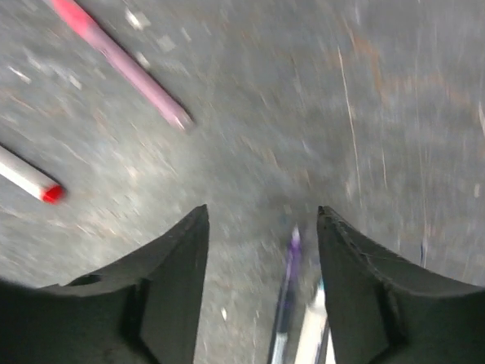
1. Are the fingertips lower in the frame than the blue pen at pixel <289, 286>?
no
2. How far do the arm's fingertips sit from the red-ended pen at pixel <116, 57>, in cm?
~13.4 centimetres
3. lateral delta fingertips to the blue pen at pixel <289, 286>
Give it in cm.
right by 1.5 centimetres
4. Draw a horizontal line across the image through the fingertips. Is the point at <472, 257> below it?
yes
